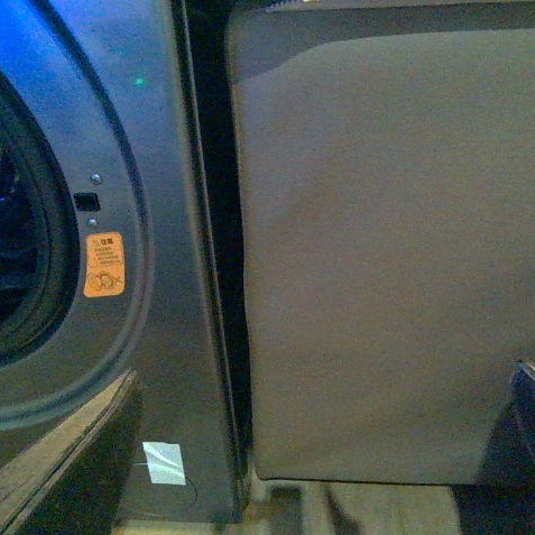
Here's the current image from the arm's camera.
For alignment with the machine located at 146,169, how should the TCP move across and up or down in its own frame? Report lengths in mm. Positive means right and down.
[-99, 20]
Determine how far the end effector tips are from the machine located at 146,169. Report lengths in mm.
243
